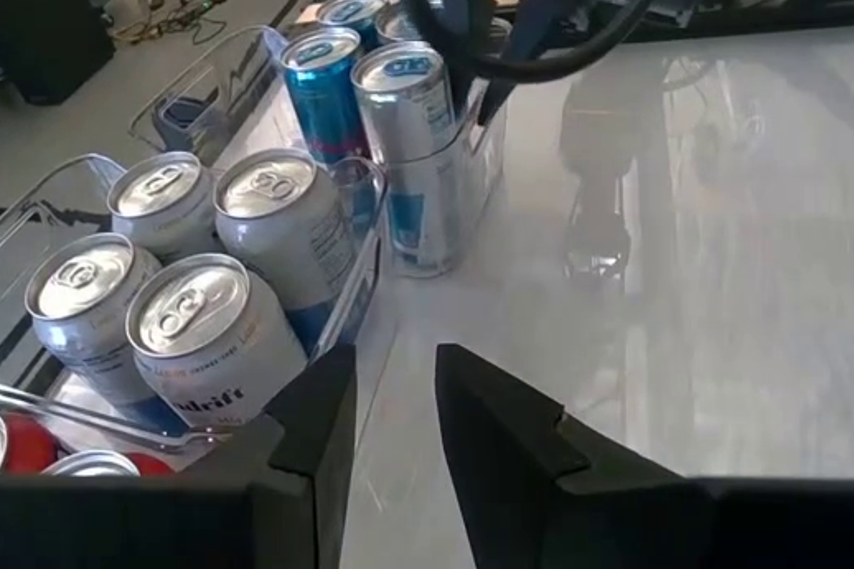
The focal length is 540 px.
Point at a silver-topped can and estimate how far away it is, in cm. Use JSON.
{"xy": [159, 200], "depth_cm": 27.8}
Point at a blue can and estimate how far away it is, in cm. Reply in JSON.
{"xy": [320, 56], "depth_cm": 32.6}
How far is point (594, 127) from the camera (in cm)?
43.1
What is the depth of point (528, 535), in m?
0.065
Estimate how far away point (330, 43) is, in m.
0.335
